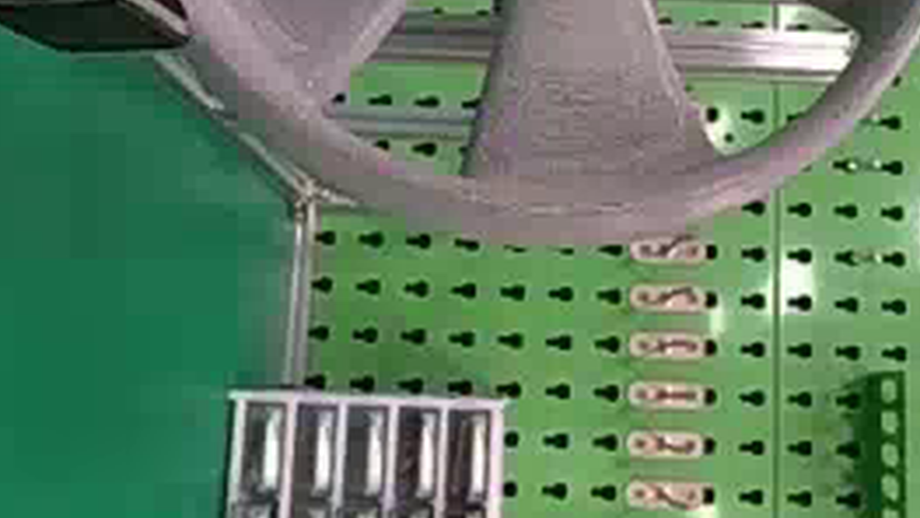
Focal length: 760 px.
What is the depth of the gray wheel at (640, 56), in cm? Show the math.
Actual size ≈ 22.4 cm
Opposite edges: (190, 56), (904, 56)
Apparent size = 904 - 190 = 714 px
Distance = focal length * actual size / apparent size = 760 * 22.4 / 714 = 23.8 cm
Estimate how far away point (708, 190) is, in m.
0.235
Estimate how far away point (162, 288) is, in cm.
50.4
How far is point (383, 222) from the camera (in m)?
0.795
